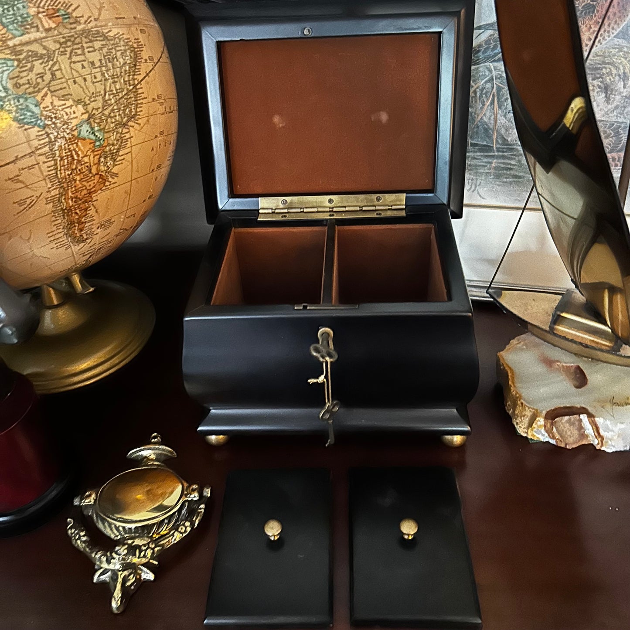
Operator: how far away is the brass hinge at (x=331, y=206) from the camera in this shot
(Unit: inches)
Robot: About 27.0in.
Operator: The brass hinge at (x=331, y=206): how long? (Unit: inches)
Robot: About 4.6in.
